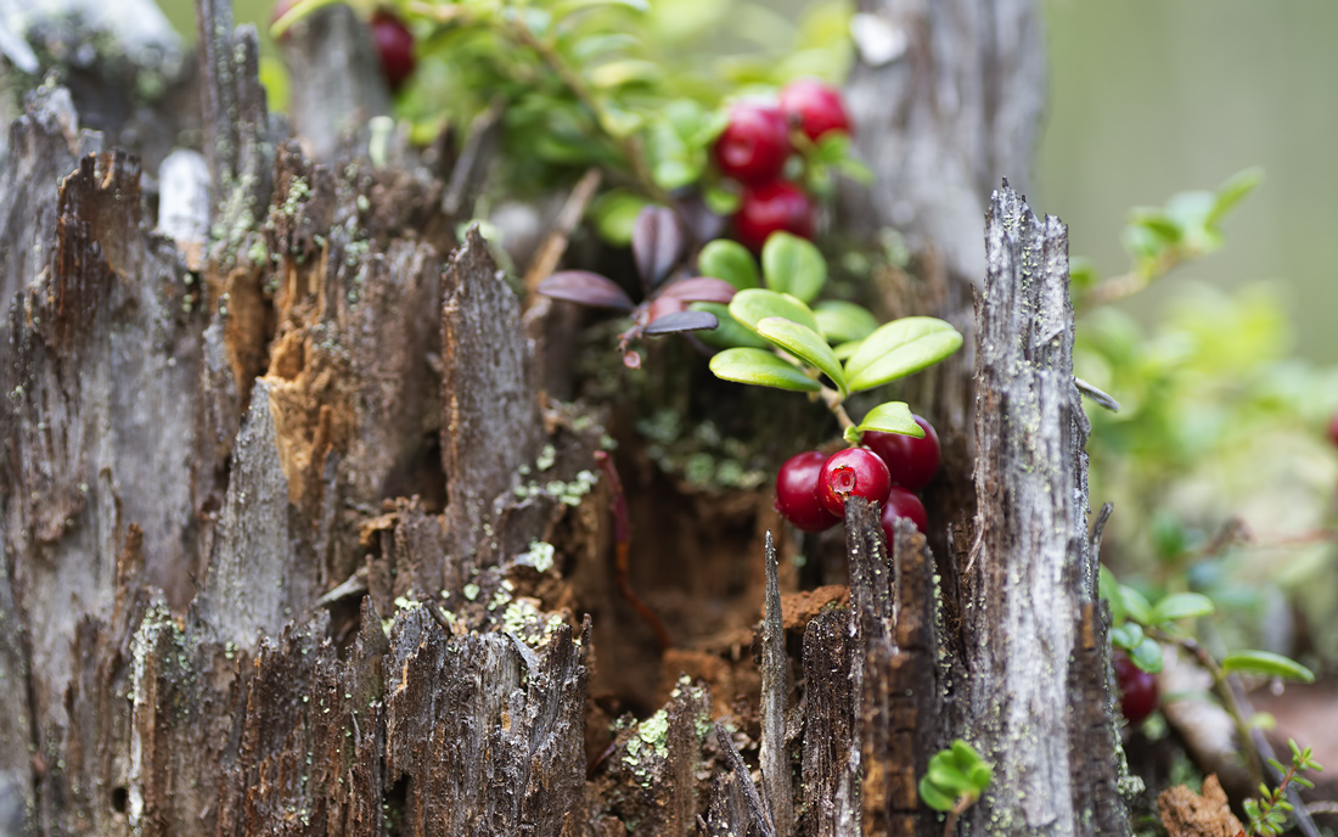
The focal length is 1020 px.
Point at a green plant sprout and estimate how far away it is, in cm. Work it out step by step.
Position in the image: (815, 335)
Endpoints: (700, 265), (922, 432)
Span in the image = sqrt((922 - 700)**2 + (432 - 265)**2) = 278 px
True span ~ 3.4 cm
Distance from the camera = focal length * true span / span in the image = 1020 * 3.4 / 278 = 12.5 cm
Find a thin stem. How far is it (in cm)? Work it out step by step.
Position in the image: (1223, 696)
Endpoints: (1159, 629), (1263, 777)
Span in the image = sqrt((1263 - 1159)**2 + (777 - 629)**2) = 181 px
True span ~ 2.5 cm
Distance from the camera = focal length * true span / span in the image = 1020 * 2.5 / 181 = 14.1 cm
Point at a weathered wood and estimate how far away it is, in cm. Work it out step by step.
Position in the image: (776, 706)
Endpoints: (768, 532), (779, 835)
Span in the image = sqrt((779 - 768)**2 + (835 - 532)**2) = 303 px
True span ~ 3.5 cm
Distance from the camera = focal length * true span / span in the image = 1020 * 3.5 / 303 = 11.8 cm
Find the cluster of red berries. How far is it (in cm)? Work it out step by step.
Position in the image: (770, 156)
Endpoints: (746, 245), (802, 79)
Span in the image = sqrt((802 - 746)**2 + (245 - 79)**2) = 175 px
True span ~ 2.9 cm
Distance from the camera = focal length * true span / span in the image = 1020 * 2.9 / 175 = 16.9 cm
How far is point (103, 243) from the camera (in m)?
0.136
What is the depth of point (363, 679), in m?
0.122
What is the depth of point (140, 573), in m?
0.134
